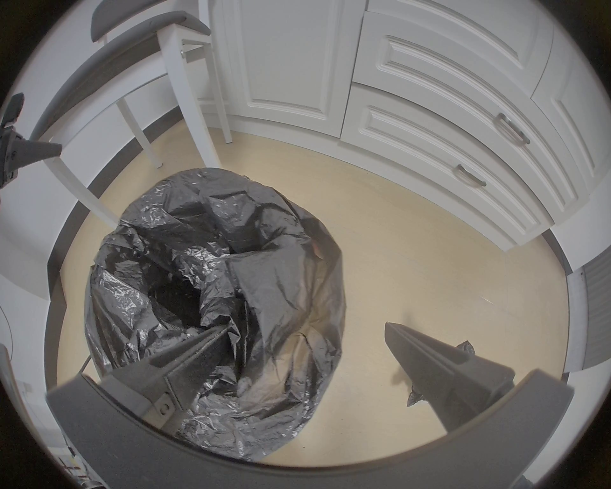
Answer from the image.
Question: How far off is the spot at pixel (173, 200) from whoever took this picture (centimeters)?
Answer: About 14.7 centimeters

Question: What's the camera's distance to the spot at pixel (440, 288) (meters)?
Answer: About 0.352 meters

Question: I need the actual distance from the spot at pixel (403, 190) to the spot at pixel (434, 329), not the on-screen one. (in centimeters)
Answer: About 43.0 centimeters

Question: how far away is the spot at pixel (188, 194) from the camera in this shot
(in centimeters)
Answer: About 14.8 centimeters

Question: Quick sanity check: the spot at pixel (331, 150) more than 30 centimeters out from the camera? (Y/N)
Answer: Y

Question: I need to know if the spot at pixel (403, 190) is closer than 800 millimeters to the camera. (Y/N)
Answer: Y

